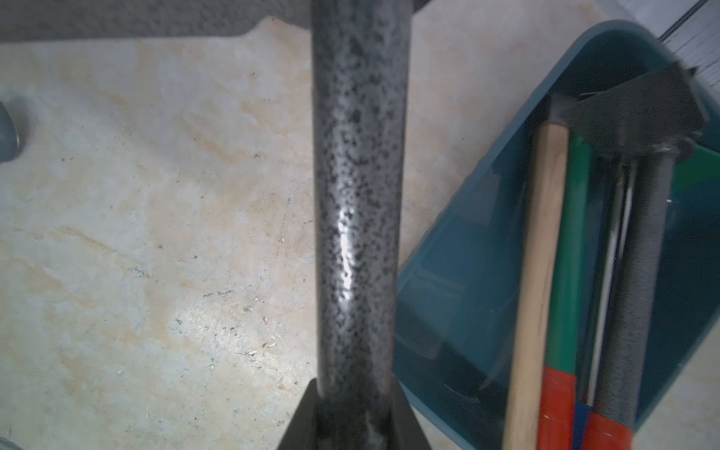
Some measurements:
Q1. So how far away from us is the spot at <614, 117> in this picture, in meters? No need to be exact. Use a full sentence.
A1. Along the camera's viewing axis, the spot at <614, 117> is 0.21 m out.

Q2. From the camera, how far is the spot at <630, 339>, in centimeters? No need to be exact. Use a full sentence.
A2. From the viewpoint of this photo, the spot at <630, 339> is 20 cm away.

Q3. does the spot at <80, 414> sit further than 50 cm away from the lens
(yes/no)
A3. No

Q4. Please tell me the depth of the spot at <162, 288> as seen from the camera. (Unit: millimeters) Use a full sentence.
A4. The spot at <162, 288> has a depth from the camera of 257 mm.

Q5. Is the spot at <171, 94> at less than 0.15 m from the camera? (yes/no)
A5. No

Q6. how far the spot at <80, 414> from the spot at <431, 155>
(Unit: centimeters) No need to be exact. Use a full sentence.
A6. The actual distance between the spot at <80, 414> and the spot at <431, 155> is close to 44 cm.

